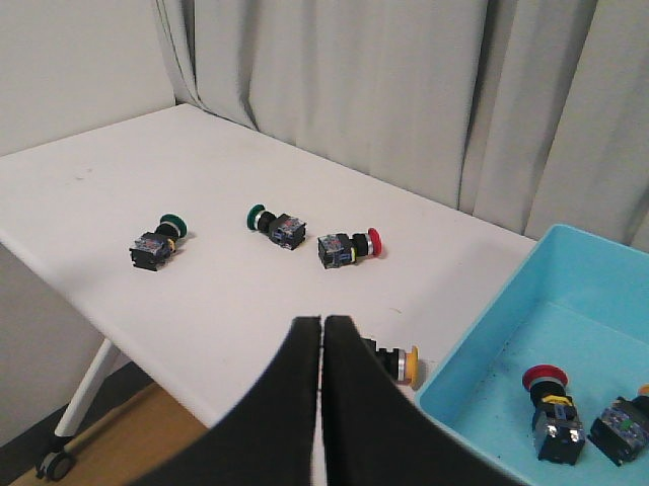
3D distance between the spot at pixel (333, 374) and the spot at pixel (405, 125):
70.3cm
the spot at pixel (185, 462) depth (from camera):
6.0cm
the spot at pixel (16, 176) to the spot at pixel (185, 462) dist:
89.3cm
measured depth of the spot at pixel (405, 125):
75.6cm
